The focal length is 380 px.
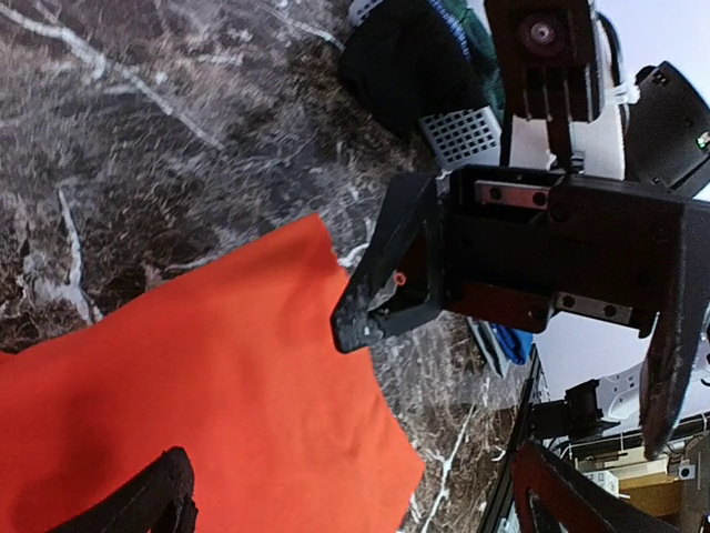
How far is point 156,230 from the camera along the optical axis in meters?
0.171

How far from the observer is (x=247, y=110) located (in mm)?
245

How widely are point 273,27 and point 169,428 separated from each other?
331 mm

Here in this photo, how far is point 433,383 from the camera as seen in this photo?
13.24 inches

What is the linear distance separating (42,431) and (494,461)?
1.522 ft

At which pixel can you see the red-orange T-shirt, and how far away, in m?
[200,390], 0.142 m

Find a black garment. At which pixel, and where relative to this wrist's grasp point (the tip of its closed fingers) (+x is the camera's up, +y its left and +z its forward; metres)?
[405,67], offset (0.293, -0.069, 0.315)

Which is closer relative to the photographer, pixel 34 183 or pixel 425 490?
pixel 34 183

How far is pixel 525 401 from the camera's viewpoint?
55.5 cm

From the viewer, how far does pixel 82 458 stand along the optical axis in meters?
0.102

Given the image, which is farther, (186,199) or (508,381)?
(508,381)

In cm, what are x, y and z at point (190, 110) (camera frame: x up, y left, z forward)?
(9.5, 9.4, 20.4)

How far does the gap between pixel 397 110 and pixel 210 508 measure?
1.384ft

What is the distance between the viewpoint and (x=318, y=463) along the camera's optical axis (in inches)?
7.04

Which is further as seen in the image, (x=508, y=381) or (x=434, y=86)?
(x=508, y=381)

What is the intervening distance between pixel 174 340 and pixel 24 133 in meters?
0.119

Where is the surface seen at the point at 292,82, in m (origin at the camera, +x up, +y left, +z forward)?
(0.158, 0.045, 0.297)

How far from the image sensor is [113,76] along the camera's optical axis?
6.50 inches

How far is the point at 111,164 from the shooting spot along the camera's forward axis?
15.7 cm
